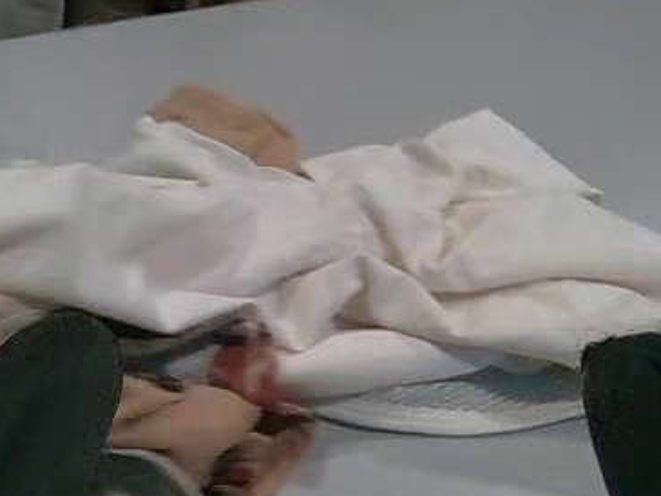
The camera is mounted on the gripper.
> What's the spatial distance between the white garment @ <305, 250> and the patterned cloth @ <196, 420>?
8.1 cm.
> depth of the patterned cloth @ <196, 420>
19.9 cm.
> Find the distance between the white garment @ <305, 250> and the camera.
25.8 cm.
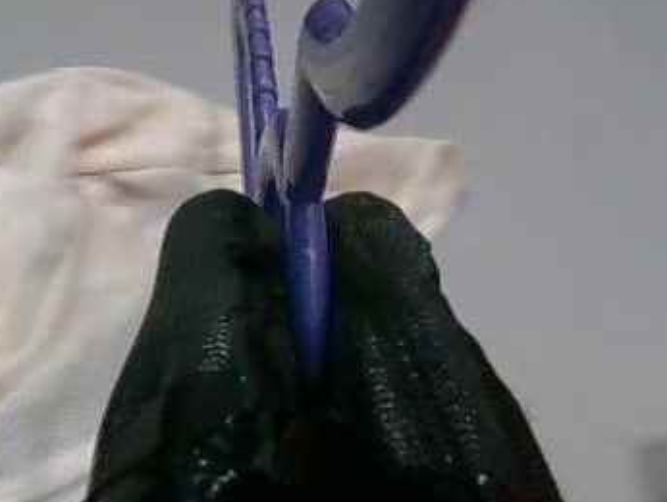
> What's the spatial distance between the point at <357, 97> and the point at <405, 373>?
2.3 cm.
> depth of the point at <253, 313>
6.8 cm.
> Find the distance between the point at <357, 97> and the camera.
6.0 cm.
